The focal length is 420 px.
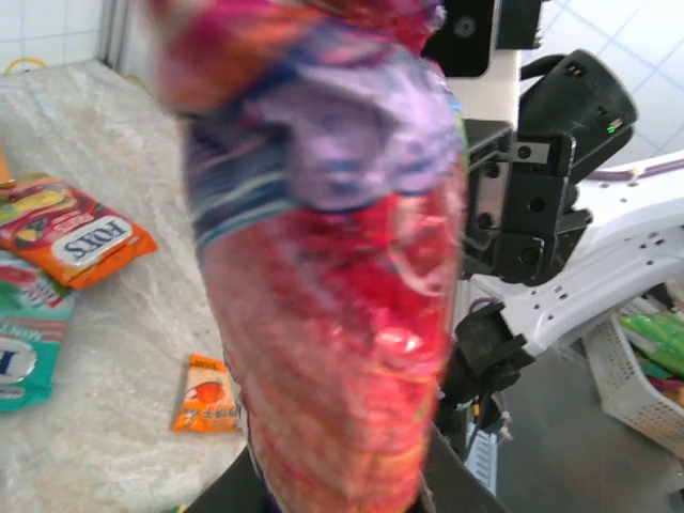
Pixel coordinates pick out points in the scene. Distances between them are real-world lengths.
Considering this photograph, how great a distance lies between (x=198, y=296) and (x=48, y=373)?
173mm

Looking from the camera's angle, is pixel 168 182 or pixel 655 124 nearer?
pixel 168 182

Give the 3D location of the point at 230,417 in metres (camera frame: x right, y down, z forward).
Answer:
(-0.106, 0.153, 0.401)

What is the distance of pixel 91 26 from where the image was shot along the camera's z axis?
72.1 centimetres

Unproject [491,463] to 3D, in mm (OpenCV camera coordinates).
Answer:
(192, 262, 531)

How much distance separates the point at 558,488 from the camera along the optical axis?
555 mm

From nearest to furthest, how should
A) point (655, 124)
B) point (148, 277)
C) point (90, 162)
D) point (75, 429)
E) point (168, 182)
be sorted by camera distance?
point (75, 429), point (148, 277), point (90, 162), point (168, 182), point (655, 124)

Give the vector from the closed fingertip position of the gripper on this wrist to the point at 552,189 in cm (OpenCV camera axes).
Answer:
(9.4, -6.4, 9.3)

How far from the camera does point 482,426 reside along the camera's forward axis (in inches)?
22.43

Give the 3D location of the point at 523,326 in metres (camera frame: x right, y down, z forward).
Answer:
(0.207, 0.077, 0.474)

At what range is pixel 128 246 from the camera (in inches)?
18.55

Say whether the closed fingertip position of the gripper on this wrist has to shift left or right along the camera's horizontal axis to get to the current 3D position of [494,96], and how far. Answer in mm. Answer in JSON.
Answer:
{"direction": "right", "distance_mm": 67}

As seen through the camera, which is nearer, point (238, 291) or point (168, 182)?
point (238, 291)

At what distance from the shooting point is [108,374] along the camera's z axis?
386 mm

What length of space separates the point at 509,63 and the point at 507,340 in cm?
36.8

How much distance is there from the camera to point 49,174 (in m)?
0.513

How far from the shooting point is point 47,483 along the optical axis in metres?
0.312

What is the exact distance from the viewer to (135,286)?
0.464m

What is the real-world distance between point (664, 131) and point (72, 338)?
3.248 ft

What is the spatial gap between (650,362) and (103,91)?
110.3cm

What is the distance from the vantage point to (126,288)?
458 mm

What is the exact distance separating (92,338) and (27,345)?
0.194 feet

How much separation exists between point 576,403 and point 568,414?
47mm

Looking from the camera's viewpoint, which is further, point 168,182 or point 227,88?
point 168,182

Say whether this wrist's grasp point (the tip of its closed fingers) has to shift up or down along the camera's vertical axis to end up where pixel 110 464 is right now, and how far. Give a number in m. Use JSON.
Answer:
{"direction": "down", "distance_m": 0.136}

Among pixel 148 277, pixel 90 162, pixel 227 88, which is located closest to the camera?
pixel 227 88

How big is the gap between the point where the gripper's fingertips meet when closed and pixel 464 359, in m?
0.449
